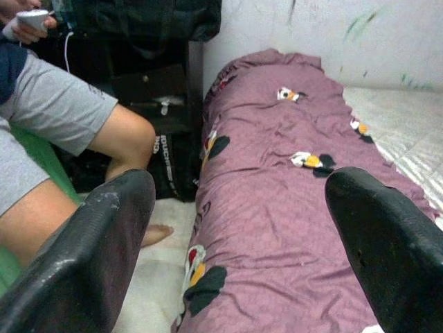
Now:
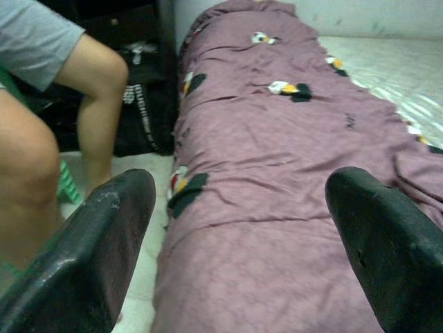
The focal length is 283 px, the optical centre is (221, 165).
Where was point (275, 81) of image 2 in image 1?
[298, 151]
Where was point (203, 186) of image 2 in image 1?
[220, 289]
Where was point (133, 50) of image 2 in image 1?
[162, 102]
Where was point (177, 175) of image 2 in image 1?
[196, 252]
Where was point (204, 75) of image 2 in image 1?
[227, 139]
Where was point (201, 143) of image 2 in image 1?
[220, 226]
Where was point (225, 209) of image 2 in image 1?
[240, 321]
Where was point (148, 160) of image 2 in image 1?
[168, 206]
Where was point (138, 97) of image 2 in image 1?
[163, 147]
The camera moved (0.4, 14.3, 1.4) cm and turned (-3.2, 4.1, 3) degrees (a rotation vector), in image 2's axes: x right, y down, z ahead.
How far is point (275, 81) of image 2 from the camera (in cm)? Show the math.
In image 1: (298, 151)
Lens distortion: small
Corrected for the turn = (298, 151) rotated by (3.2, -4.1, -3) degrees = (276, 132)
Parallax in y = 132 - 81 = 51 px
Pixels from centre = 132 - 165 = -33 px
Depth = (focal length × move down - pixels from centre × move ahead) / parallax = (283 × 14.3 - (-33) × 1.4) / 51 = (4046.9 - (-46.2)) / 51 = 4093.1 / 51 = 80.3 cm
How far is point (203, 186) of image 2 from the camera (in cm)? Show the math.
In image 1: (220, 289)
Lens distortion: small
Corrected for the turn = (220, 289) rotated by (3.2, -4.1, -3) degrees = (206, 271)
Parallax in y = 271 - 186 = 85 px
Pixels from centre = 271 - 165 = 106 px
Depth = (focal length × move down - pixels from centre × move ahead) / parallax = (283 × 14.3 - 106 × 1.4) / 85 = (4046.9 - 148.4) / 85 = 3898.5 / 85 = 45.9 cm
